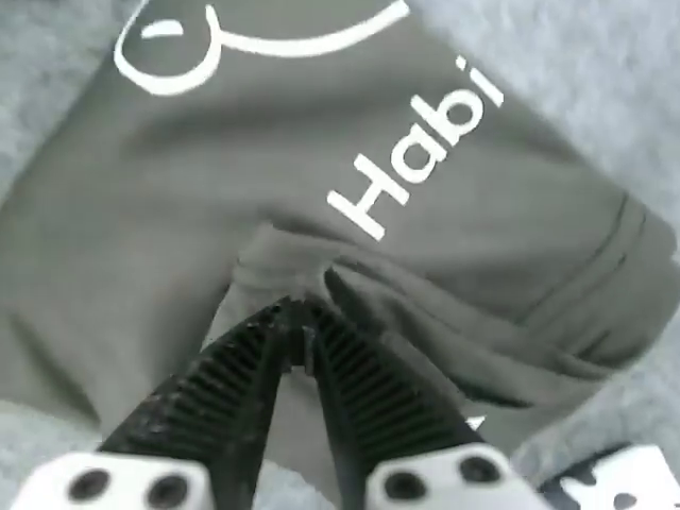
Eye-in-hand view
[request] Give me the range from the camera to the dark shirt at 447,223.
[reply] about 14.9 centimetres
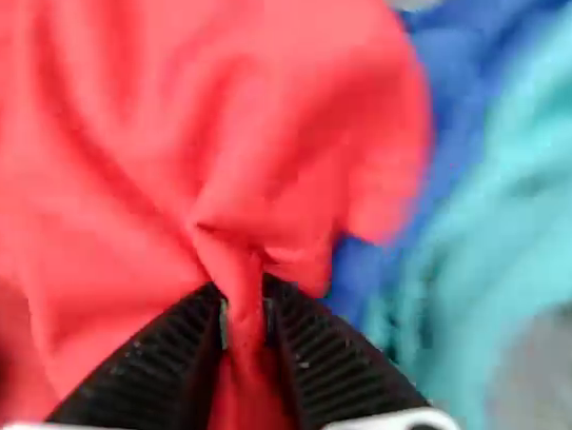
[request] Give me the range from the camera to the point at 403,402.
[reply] about 8.5 centimetres
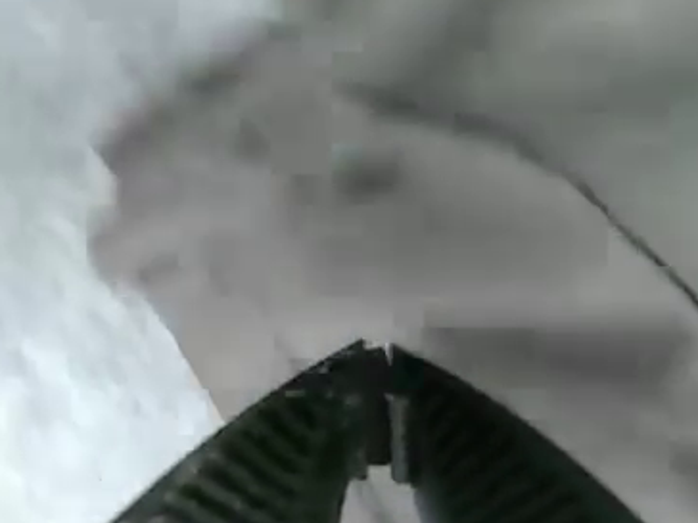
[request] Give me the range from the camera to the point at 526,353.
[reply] about 12.5 centimetres
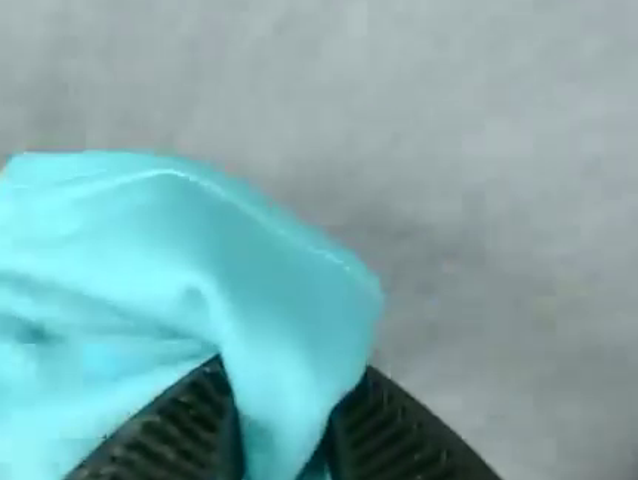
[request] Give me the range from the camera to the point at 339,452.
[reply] about 10.4 centimetres
